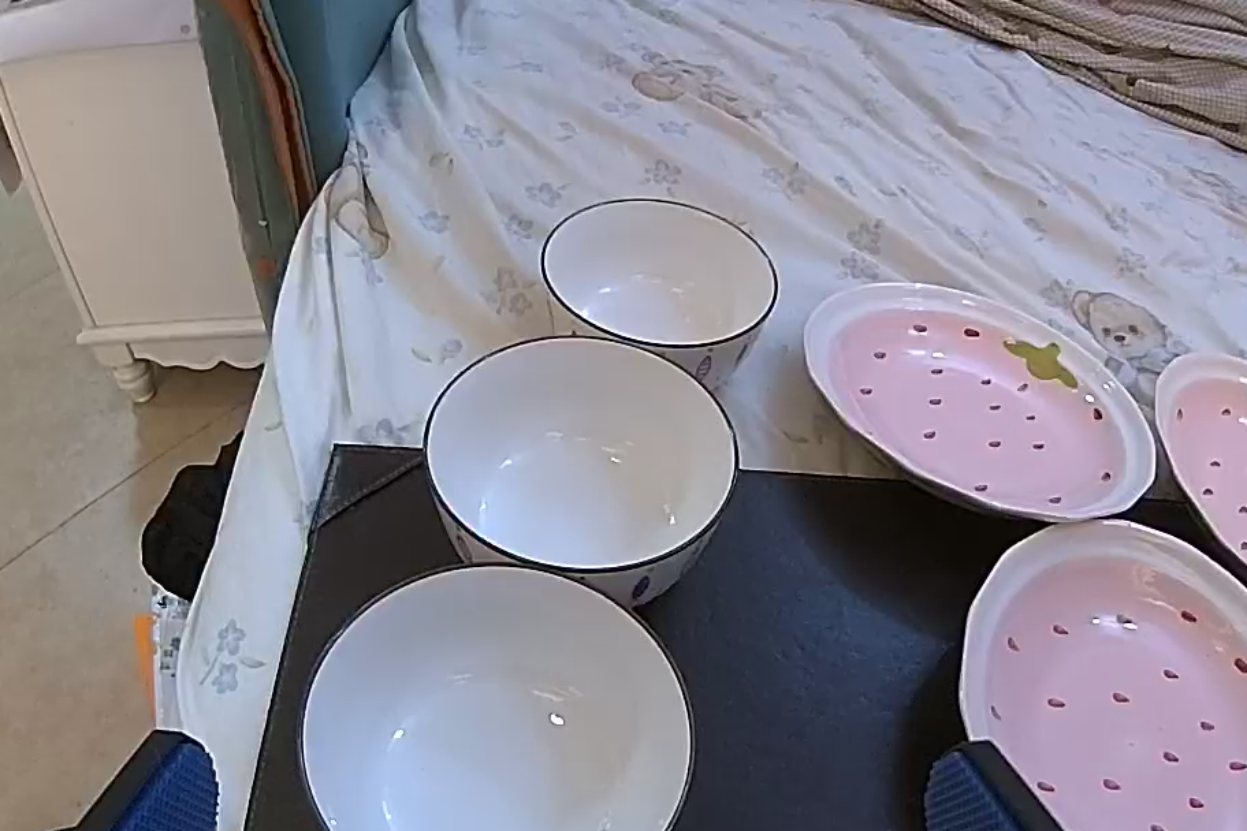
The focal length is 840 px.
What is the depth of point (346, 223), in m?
0.46
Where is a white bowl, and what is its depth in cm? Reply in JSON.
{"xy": [498, 733], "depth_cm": 27.6}
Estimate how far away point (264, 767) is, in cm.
27.9
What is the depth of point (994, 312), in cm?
45.1
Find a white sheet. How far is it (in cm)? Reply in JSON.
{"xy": [544, 78], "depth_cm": 60.0}
